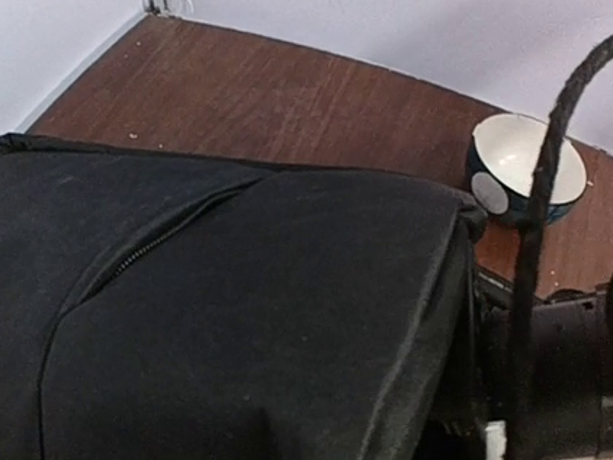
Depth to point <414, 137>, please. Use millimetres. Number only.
495
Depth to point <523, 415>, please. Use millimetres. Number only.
127
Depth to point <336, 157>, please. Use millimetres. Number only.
470
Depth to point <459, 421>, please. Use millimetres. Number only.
127
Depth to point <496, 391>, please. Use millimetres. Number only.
135
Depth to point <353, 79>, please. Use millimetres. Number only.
545
